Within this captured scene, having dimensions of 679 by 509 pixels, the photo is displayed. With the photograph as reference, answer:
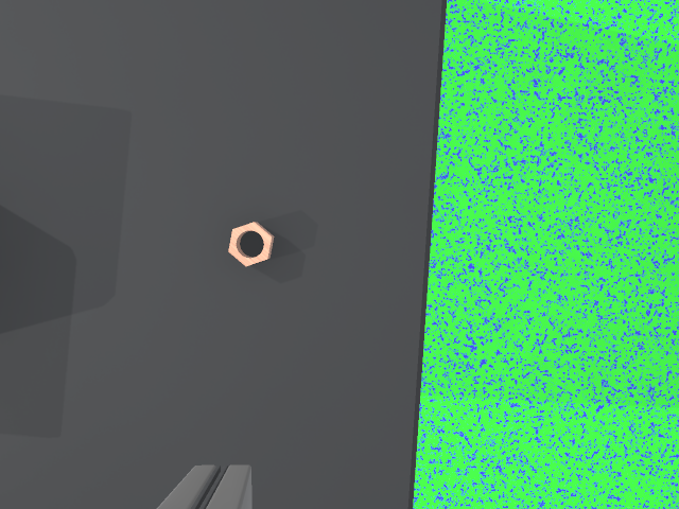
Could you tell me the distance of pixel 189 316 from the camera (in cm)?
19.6

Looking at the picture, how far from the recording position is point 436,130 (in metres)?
0.194

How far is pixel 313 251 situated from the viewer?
0.195m

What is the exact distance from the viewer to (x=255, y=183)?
0.637 ft

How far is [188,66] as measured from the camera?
0.193 metres

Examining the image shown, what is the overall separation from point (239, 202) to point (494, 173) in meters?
0.753

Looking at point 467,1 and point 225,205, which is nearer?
point 225,205

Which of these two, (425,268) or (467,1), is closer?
(425,268)

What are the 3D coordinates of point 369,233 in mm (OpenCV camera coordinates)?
(10, -7, 195)

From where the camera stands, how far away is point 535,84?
880 mm

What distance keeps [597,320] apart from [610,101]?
347 millimetres

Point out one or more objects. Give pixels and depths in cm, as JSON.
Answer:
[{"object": "nut", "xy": [238, 250], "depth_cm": 18.9}]

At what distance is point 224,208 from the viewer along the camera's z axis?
0.638ft

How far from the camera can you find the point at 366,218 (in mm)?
194

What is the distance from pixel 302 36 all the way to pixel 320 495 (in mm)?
156

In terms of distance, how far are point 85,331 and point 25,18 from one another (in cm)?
10.4

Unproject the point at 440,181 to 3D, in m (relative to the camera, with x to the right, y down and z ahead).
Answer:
(0.158, -0.113, 0.887)

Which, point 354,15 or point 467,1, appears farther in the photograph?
point 467,1
